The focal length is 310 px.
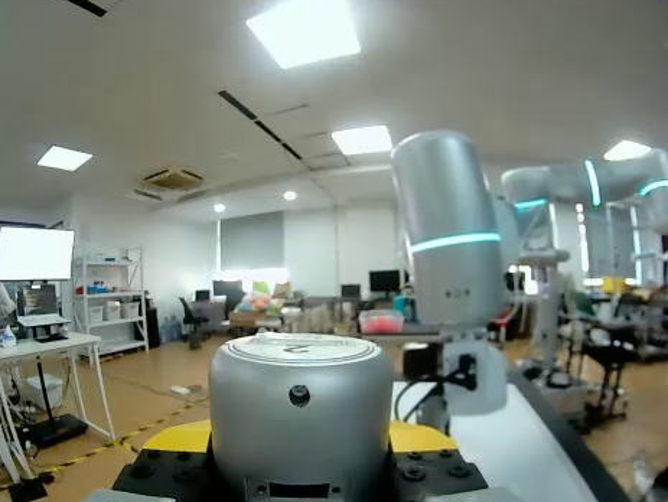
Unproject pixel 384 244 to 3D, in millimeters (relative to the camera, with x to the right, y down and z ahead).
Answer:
(878, -122, 5286)

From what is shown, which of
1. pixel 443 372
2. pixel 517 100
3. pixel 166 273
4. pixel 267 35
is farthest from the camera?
pixel 166 273

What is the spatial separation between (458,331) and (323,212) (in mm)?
5268

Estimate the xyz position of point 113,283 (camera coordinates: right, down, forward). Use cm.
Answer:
(-357.2, 42.0, 402.1)

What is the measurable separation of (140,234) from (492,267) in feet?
18.340

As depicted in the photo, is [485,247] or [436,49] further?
[436,49]

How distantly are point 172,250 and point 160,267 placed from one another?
0.429 metres

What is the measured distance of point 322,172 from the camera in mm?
4205

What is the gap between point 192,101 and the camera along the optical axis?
88.54 inches

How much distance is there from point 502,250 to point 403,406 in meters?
0.407

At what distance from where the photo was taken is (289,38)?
1.607 meters

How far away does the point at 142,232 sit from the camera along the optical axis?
15.214 feet

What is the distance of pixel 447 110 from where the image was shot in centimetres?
265.6

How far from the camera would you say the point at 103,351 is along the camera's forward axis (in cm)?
326.5

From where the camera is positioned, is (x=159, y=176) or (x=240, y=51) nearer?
(x=240, y=51)

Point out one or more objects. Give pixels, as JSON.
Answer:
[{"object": "probe", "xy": [303, 483]}]

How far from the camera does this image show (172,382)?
2690 mm

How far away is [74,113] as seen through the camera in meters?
1.796
